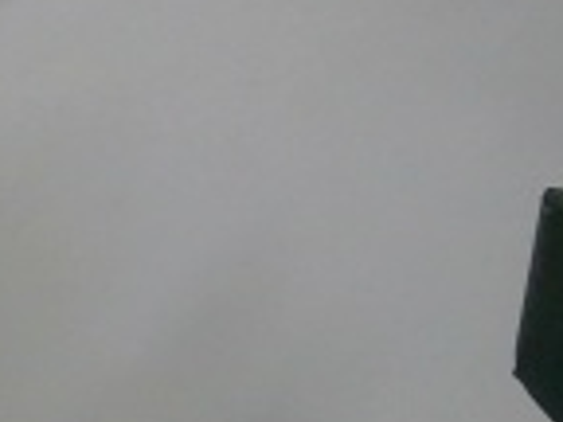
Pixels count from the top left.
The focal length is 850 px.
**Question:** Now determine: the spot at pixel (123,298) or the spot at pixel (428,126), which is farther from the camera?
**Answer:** the spot at pixel (428,126)

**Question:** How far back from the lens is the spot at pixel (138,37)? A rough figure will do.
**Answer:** 10 inches

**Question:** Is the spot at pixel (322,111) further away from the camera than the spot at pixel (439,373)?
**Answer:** yep

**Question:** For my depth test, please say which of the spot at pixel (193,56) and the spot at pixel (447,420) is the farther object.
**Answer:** the spot at pixel (193,56)

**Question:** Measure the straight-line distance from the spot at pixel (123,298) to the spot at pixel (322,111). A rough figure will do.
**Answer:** 3 inches

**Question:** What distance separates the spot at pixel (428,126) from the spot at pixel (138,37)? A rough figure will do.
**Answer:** 3 inches

